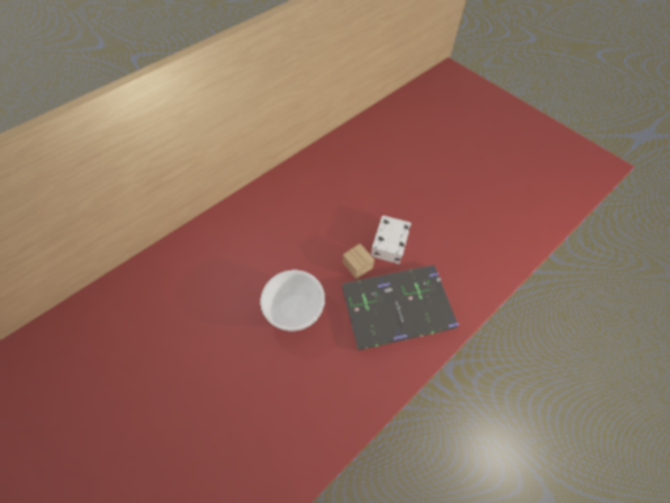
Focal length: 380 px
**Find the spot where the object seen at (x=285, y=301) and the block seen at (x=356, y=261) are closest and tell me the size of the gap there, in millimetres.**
91

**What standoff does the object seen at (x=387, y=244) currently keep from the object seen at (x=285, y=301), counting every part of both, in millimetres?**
158

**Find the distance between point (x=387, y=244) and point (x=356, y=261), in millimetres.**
87

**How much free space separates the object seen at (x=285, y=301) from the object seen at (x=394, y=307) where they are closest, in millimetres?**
55

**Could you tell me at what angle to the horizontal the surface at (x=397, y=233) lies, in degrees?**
0

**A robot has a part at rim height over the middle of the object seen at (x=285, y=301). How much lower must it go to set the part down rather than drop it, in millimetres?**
53

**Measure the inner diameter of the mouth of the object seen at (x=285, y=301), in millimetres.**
126

